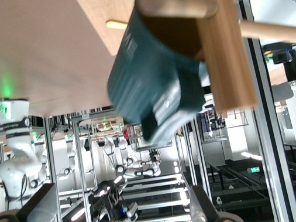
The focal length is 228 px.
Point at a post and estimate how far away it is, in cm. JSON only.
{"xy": [224, 44], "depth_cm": 13.2}
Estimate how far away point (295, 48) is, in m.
1.11
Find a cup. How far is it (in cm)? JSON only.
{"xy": [153, 85], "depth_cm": 17.0}
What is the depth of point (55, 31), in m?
0.56
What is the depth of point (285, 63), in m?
1.17
